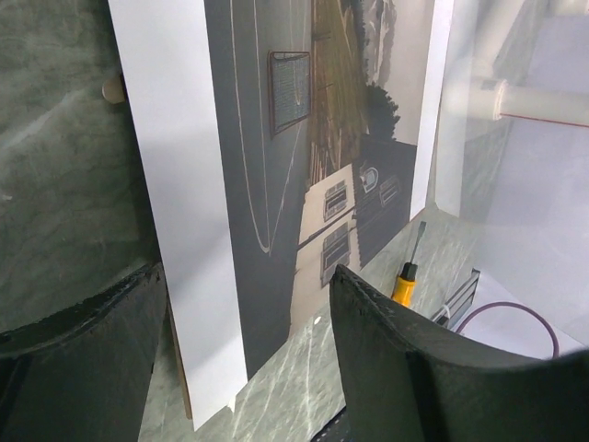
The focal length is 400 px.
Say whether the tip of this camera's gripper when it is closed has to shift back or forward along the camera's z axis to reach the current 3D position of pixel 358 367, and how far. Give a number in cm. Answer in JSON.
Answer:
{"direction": "back", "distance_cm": 4.4}

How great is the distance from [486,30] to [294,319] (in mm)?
313

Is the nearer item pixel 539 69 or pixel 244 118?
pixel 244 118

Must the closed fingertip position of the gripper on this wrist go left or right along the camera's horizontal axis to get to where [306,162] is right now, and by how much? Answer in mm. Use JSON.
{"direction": "right", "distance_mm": 24}

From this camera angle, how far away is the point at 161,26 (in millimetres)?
132

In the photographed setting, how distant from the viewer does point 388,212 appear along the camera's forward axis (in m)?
0.337

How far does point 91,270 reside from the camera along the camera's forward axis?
0.140 metres

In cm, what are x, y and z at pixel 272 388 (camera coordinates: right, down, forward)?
(-1.5, 11.6, 27.3)

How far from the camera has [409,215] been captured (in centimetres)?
38.1

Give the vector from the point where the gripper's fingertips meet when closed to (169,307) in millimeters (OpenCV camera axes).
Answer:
(-38, 20, 25)

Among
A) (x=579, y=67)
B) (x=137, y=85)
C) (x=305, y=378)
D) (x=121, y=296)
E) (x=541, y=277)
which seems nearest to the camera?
(x=121, y=296)

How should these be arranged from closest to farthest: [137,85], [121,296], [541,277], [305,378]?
[121,296]
[137,85]
[305,378]
[541,277]

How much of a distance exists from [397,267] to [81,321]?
0.352 m

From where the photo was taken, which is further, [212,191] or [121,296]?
[212,191]

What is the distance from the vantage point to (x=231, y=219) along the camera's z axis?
0.611 ft

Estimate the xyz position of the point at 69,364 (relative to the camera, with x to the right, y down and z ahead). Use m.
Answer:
(-0.042, 0.027, 0.070)

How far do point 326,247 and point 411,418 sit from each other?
202mm

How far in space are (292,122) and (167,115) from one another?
7.5cm

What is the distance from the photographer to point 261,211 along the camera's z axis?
0.202 meters

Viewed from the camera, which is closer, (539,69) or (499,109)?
(499,109)

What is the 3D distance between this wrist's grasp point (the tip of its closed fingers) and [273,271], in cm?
8.0

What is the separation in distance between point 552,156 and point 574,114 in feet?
1.382

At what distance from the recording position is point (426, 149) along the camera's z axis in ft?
1.206

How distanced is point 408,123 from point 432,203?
140mm

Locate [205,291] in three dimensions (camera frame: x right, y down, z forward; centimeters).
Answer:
(-4.3, 3.4, 18.7)

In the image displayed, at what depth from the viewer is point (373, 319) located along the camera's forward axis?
92 mm

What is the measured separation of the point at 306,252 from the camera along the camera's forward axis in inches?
9.87
